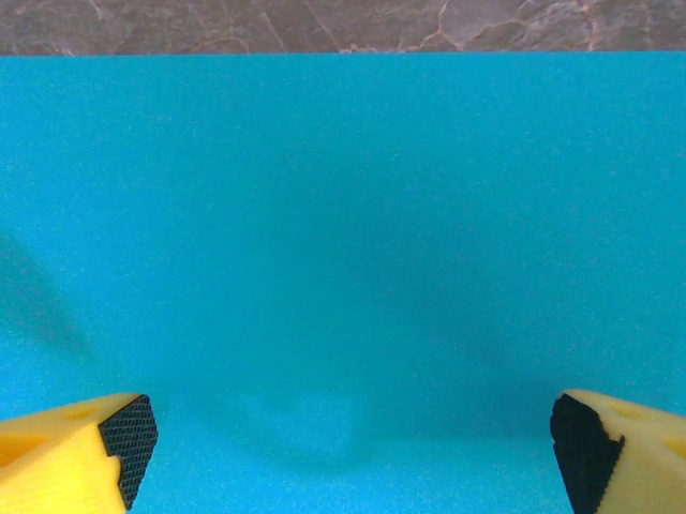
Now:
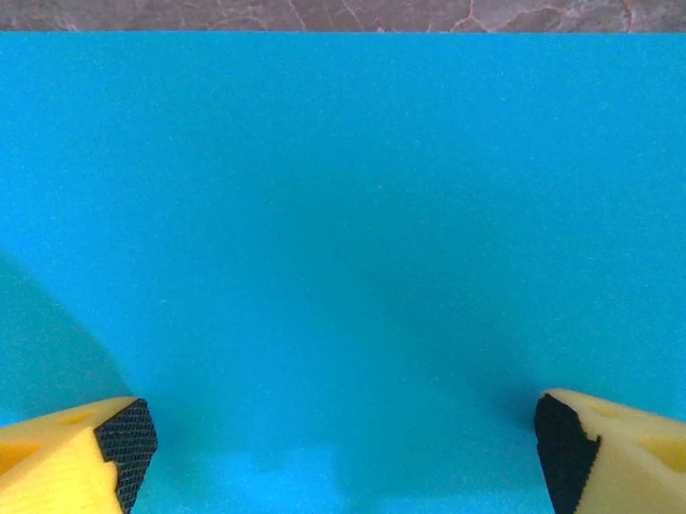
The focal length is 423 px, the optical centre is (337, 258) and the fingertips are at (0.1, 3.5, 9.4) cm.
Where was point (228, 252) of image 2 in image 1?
[224, 255]
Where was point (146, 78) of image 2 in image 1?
[142, 98]
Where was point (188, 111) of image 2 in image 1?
[183, 127]
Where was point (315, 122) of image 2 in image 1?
[301, 136]
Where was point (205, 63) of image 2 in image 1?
[193, 82]
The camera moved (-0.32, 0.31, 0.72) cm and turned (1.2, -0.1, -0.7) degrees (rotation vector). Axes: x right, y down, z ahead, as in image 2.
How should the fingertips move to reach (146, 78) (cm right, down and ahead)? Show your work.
Match in image 1: (142, 98)
Lens distortion: small
With the camera's turn undone = (142, 98) rotated by (-1.2, 0.1, 0.7) degrees = (146, 106)
Disparity in y = 106 − 78 = 28 px
Pixels from centre = 106 − 258 = -152 px
Depth = (focal length × move down − pixels from centre × move ahead) / disparity = (423 × 0.31 − (-152) × 0.72) / 28 = (131.13 − (-109.44)) / 28 = 240.57 / 28 = 8.6 cm
Right of the camera = (x − centre x) × depth / focal length = (146 − 337) × 8.6 / 423 = -3.9 cm
Down from the camera = (y − centre y) × depth / focal length = (78 − 258) × 8.6 / 423 = -3.7 cm
Offset = (right, down, depth) − fingertips = (-3.9, -3.7, 8.6) − (0.1, 3.5, 9.4) = (-4.0, -7.2, -0.8) cm
Between the fingers? no
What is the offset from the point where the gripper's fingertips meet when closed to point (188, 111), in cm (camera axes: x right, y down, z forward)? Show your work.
Match in image 1: (183, 127)
Lens distortion: small
With the camera's turn undone = (183, 127) rotated by (-1.2, 0.1, 0.7) degrees = (186, 135)
Disparity in y = 135 − 111 = 24 px
Pixels from centre = 135 − 258 = -123 px
Depth = (focal length × move down − pixels from centre × move ahead) / disparity = (423 × 0.31 − (-123) × 0.72) / 24 = (131.13 − (-88.56)) / 24 = 219.69 / 24 = 9.2 cm
Right of the camera = (x − centre x) × depth / focal length = (188 − 337) × 9.2 / 423 = -3.2 cm
Down from the camera = (y − centre y) × depth / focal length = (111 − 258) × 9.2 / 423 = -3.2 cm
Offset = (right, down, depth) − fingertips = (-3.2, -3.2, 9.2) − (0.1, 3.5, 9.4) = (-3.3, -6.7, -0.2) cm
Between the fingers? no
